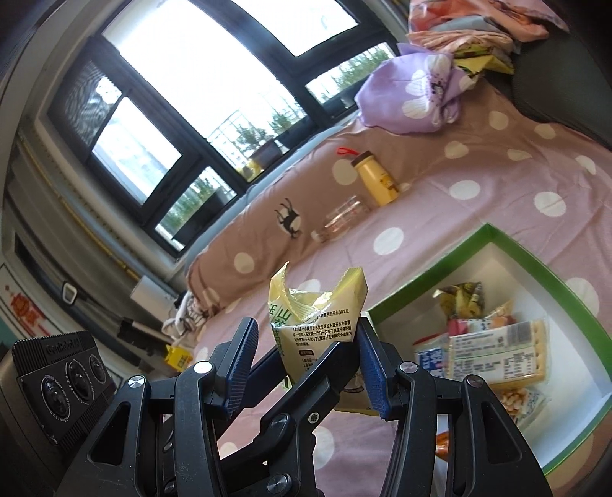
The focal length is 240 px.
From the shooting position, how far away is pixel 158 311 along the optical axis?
110.2 centimetres

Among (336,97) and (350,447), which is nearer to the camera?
(350,447)

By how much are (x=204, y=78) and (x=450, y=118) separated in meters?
1.20

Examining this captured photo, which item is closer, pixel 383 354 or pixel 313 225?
pixel 383 354

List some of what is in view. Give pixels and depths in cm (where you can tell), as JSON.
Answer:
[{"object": "cracker pack", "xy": [497, 356]}, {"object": "green-rimmed white box", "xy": [493, 235], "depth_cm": 22.6}]

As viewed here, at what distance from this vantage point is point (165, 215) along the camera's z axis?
4.214ft

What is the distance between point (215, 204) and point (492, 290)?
1.39 m

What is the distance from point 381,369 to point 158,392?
3.15 inches

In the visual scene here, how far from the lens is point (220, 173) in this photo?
1.16 meters

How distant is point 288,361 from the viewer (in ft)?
0.38

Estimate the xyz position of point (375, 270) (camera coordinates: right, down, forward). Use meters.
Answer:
(0.130, 0.017, 0.415)

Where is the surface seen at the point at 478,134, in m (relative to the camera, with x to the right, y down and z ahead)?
(0.468, -0.341, 0.434)

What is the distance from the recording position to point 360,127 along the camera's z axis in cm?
54.3

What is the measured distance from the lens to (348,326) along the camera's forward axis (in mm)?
106

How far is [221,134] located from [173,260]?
844mm

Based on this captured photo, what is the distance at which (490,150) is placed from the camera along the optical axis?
38.7 cm

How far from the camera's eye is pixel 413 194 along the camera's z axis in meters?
0.48

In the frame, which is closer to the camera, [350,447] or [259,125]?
[350,447]
